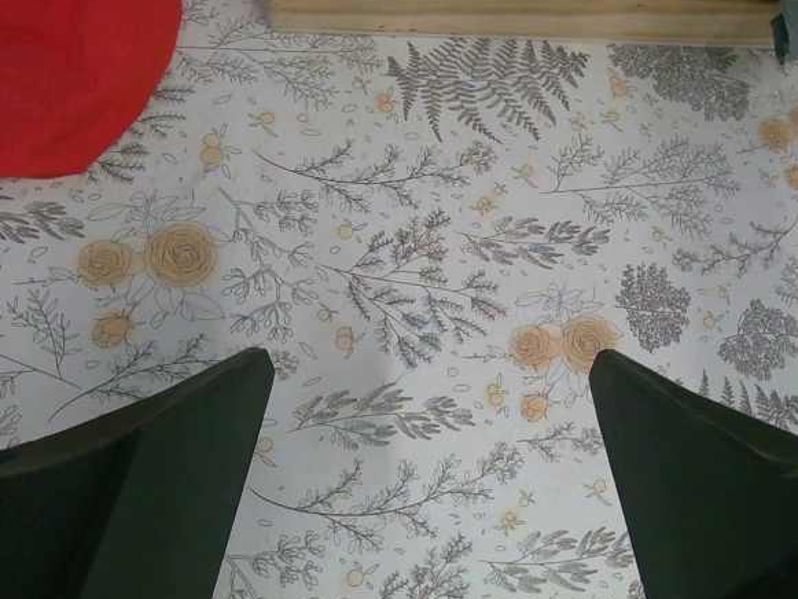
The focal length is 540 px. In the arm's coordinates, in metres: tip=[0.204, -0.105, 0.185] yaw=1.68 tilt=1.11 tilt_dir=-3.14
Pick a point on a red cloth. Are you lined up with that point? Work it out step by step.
Red cloth: pixel (89, 25)
Where the gripper would land if it went straight down: (370, 389)
Gap right in the image: about -0.168 m
Gap up in the image: about 0.199 m
Image right, in the arm's axes = (cos(yaw), sin(yaw)) = (cos(1.68), sin(1.68)) = (-0.109, 0.994)
Image up, in the arm's axes = (-sin(yaw), cos(yaw)) = (-0.994, -0.109)
Move = gap right * image right + gap up * image up = -0.168 * (-0.109, 0.994) + 0.199 * (-0.994, -0.109) = (-0.179, -0.189) m
New position = tip + move = (0.204, -0.105) + (-0.179, -0.189) = (0.025, -0.294) m
Distance to move = sqrt((-0.179)^2 + (-0.189)^2) = 0.260 m
Lined up (within 0.02 m)? 0.260 >= 0.02, so no
